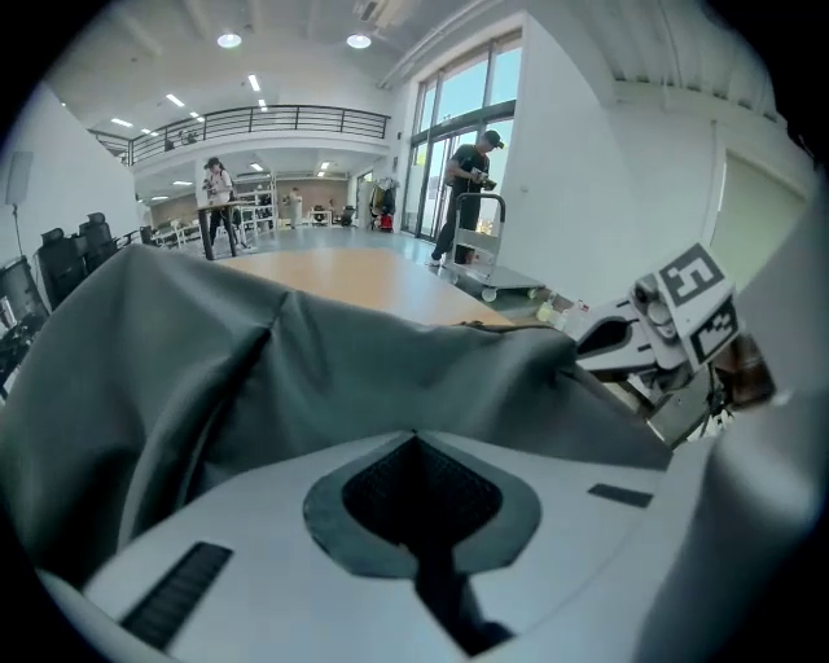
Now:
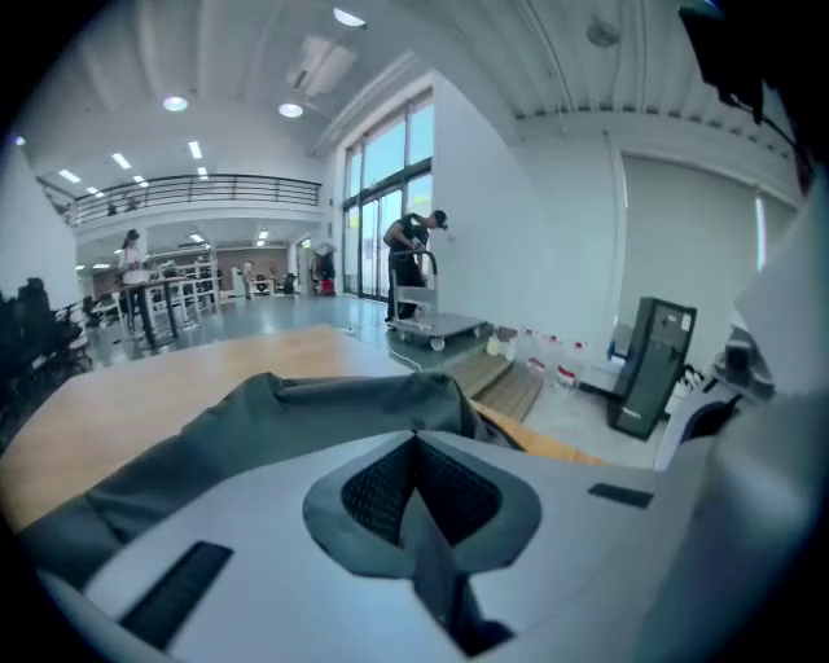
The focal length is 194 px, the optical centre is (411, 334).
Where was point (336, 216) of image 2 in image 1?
[402, 151]
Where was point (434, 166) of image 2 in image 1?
[517, 112]
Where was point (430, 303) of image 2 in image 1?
[490, 252]
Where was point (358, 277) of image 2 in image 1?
[418, 216]
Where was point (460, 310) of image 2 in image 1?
[520, 267]
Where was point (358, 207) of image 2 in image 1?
[427, 144]
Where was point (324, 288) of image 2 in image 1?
[382, 223]
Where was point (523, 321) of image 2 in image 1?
[582, 295]
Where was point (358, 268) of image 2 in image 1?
[419, 207]
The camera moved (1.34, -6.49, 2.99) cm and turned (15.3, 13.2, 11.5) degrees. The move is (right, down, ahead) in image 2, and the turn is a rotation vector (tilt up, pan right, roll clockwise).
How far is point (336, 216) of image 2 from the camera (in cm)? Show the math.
Match in image 1: (402, 151)
Lens distortion: too large to triangulate
Depth by eye ≈ 475.5 cm
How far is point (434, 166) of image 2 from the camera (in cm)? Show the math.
Match in image 1: (517, 112)
Lens distortion: too large to triangulate
Depth by eye ≈ 245.3 cm
